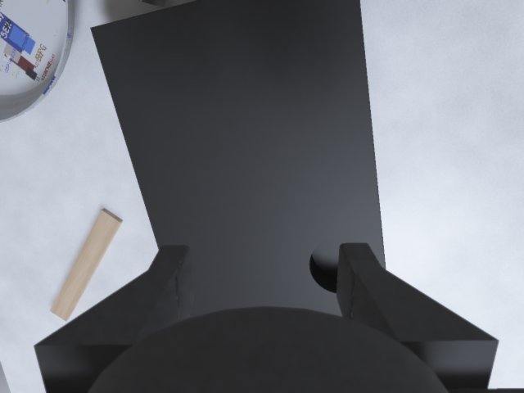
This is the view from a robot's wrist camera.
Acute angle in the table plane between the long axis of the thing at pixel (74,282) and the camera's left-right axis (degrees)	57
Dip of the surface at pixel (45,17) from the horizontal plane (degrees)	0
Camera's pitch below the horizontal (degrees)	67
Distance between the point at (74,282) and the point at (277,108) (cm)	21
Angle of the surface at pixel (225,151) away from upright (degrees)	90
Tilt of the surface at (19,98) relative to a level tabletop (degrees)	46
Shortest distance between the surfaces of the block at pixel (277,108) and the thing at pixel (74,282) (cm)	4
